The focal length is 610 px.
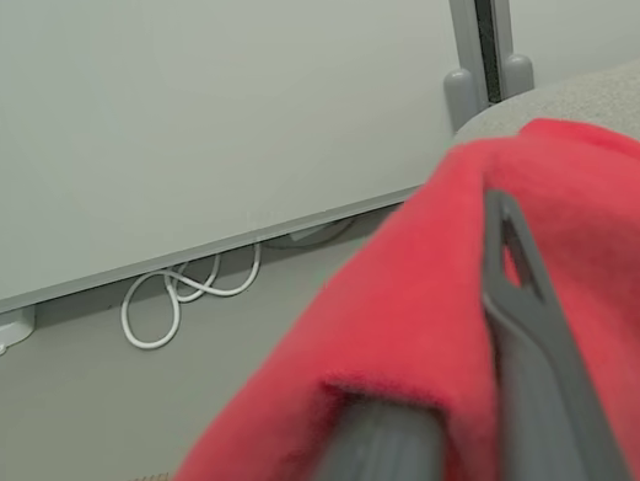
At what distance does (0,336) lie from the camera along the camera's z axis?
968 mm

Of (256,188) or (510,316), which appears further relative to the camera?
(256,188)

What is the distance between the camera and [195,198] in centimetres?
84.1

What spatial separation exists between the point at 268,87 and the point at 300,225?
213mm

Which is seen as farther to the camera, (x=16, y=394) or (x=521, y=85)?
(x=16, y=394)

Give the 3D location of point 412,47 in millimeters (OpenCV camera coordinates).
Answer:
(107, -235, 716)

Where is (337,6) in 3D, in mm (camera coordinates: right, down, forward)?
(16, -266, 684)

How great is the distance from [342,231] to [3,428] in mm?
478

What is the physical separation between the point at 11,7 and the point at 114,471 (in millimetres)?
503

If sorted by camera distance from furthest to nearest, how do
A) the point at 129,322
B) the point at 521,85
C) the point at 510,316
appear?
the point at 129,322, the point at 521,85, the point at 510,316

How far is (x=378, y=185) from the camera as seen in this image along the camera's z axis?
84.3 centimetres

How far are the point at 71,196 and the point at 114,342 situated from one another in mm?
212

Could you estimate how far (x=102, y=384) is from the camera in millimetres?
862

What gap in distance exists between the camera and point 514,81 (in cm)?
74.2

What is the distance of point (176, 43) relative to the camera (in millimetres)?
709

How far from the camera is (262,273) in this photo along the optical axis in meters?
0.93

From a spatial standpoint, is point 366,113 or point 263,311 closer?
point 366,113

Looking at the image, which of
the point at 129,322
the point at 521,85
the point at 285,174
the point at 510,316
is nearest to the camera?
the point at 510,316

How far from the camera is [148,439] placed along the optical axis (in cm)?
77.3

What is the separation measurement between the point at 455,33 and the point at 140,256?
51.3 cm

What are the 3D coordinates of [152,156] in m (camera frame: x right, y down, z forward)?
(-0.198, -0.104, 0.799)

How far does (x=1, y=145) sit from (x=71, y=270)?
0.639ft

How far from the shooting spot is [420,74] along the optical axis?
740 millimetres
